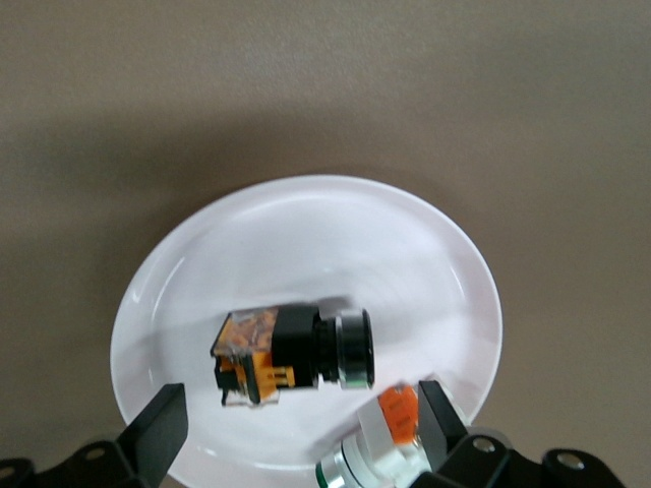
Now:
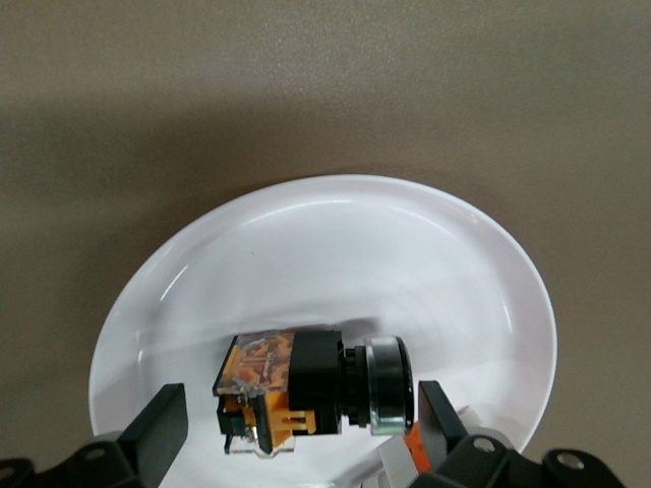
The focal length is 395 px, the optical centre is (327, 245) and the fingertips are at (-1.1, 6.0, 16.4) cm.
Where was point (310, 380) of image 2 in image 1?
[289, 343]
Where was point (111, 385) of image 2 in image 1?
[128, 357]
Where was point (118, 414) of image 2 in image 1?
[134, 381]
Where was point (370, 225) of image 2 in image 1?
[340, 217]
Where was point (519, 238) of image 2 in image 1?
[467, 226]
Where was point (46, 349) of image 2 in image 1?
[73, 327]
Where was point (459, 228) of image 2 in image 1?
[414, 218]
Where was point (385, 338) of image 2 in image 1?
[353, 310]
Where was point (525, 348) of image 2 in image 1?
[477, 321]
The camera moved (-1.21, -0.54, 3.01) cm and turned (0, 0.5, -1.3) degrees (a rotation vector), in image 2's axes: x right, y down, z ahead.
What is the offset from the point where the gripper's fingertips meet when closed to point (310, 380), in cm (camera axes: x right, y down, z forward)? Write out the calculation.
Same point in image 1: (289, 343)
Lens distortion: small
Corrected for the turn = (289, 343) rotated by (0, -0.5, 1.3) degrees = (283, 342)
Disparity in y = 342 - 380 = -38 px
Pixels from centre = 342 - 245 = 97 px
Depth = (focal length * move down - pixels from centre * move ahead) / disparity = (395 * (-0.54) - 97 * 3.01) / (-38) = (-213.3 - 291.97) / (-38) = -505.27 / (-38) = 13.3 cm
Right of the camera = (x - centre x) * depth / focal length = (310 - 327) * 13.3 / 395 = -0.6 cm
Down from the camera = (y - centre y) * depth / focal length = (380 - 245) * 13.3 / 395 = 4.5 cm
From the fingertips = (right, down, depth) - fingertips = (-0.6, 4.5, 13.3) - (-1.1, 6.0, 16.4) = (0.5, -1.5, -3.1) cm
Between the fingers? maybe
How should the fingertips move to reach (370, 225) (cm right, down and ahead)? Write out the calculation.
Same point in image 1: (340, 217)
Lens distortion: small
Corrected for the turn = (340, 217) rotated by (0, -0.5, 1.3) degrees = (337, 217)
Disparity in x = 337 - 370 = -33 px
Pixels from centre = 337 - 327 = 10 px
Depth = (focal length * move right - pixels from centre * move ahead) / disparity = (395 * (-1.21) - 10 * 3.01) / (-33) = (-477.95 - 30.1) / (-33) = -508.05 / (-33) = 15.4 cm
Right of the camera = (x - centre x) * depth / focal length = (370 - 327) * 15.4 / 395 = 1.7 cm
Down from the camera = (y - centre y) * depth / focal length = (225 - 245) * 15.4 / 395 = -0.8 cm
From the fingertips = (right, down, depth) - fingertips = (1.7, -0.8, 15.4) - (-1.1, 6.0, 16.4) = (2.8, -6.8, -1.0) cm
Between the fingers? no
